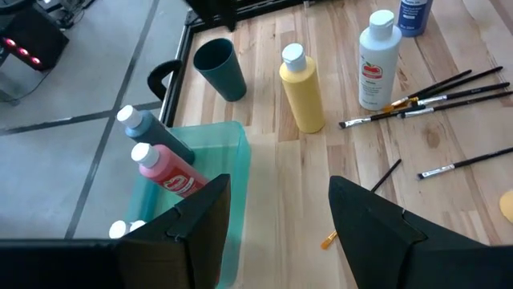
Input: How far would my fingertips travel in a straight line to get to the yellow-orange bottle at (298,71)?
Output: 10.2 in
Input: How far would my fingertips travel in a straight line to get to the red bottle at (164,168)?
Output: 10.5 in
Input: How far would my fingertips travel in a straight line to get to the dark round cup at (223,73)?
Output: 15.4 in
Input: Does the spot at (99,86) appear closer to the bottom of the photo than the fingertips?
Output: no
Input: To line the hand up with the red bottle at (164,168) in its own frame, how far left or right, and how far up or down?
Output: left by 5.3 in, down by 3.4 in
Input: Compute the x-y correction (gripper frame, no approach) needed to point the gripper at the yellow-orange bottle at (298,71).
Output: right by 1.6 in, up by 1.3 in
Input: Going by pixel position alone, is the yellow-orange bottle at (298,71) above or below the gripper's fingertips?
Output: above
